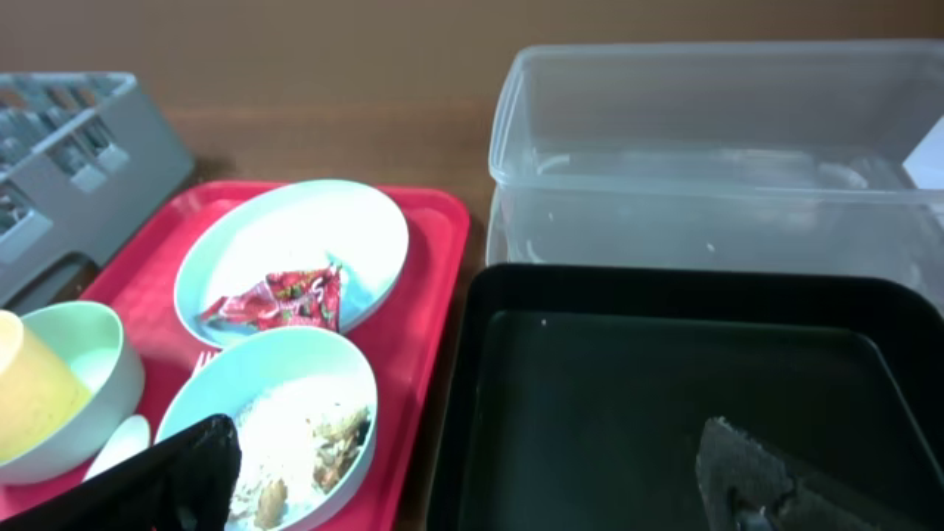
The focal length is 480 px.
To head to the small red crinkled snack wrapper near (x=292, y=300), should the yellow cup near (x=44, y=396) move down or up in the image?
up
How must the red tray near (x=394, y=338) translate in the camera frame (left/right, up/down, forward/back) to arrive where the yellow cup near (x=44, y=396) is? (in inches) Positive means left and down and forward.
[+7.2, +0.8, -3.0]
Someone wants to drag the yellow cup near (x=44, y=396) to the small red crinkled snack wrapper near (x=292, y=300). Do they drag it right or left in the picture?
right
